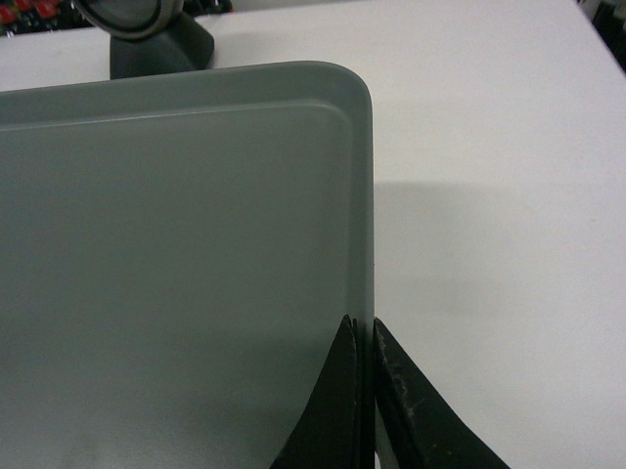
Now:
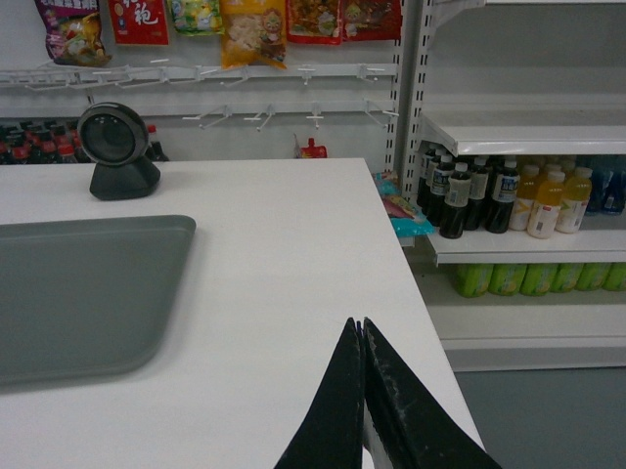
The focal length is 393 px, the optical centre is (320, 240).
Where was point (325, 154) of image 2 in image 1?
out of view
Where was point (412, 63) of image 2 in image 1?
out of view
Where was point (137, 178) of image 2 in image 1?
[176, 56]
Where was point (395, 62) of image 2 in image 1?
out of view
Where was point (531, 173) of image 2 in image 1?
out of view
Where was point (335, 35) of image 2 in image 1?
out of view
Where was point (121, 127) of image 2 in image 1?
out of view
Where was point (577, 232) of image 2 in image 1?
out of view
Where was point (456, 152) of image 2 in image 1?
out of view
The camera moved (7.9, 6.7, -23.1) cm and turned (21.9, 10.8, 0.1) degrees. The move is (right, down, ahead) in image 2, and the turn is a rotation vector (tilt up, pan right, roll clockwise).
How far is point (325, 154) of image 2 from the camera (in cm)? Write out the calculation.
Same point in image 1: out of view, so can't triangulate
Depth ≈ 119.9 cm
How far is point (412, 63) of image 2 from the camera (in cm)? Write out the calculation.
Same point in image 1: out of view, so can't triangulate
Depth ≈ 114.3 cm
